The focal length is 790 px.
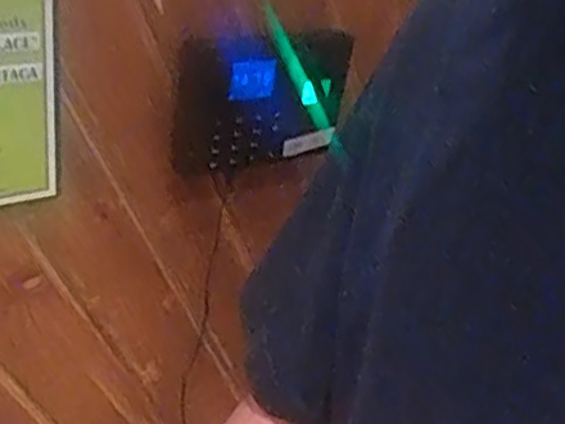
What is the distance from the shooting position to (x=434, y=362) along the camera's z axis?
0.43 meters

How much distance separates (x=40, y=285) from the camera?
2.273 feet

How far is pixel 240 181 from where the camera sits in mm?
749

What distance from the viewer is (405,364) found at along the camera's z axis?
1.423 feet

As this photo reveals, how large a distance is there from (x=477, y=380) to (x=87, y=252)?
0.40 metres

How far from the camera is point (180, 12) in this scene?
2.267 ft

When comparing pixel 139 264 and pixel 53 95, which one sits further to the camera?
pixel 139 264

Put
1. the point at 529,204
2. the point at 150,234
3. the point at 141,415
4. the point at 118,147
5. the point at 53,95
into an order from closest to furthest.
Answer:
the point at 529,204
the point at 53,95
the point at 118,147
the point at 150,234
the point at 141,415

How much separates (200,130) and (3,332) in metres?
0.25

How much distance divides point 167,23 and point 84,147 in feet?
0.43

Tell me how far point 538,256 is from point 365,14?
41.0cm

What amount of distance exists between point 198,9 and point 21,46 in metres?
0.17

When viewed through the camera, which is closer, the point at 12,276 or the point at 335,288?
the point at 335,288

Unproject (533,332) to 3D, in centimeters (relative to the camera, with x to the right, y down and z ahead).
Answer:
(13.6, 6.5, 42.6)

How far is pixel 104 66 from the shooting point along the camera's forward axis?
0.65 m

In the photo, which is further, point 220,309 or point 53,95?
point 220,309

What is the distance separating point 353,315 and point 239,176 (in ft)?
1.09

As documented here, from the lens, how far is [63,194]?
0.66 m

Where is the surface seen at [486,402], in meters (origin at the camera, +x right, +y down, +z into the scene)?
(0.111, 0.104, 0.429)

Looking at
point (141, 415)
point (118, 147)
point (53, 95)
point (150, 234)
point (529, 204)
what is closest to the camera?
point (529, 204)

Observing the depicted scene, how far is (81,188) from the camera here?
0.67 metres

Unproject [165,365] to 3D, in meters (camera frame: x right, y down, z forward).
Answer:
(-0.123, 0.161, 0.825)

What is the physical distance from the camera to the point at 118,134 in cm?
68.3
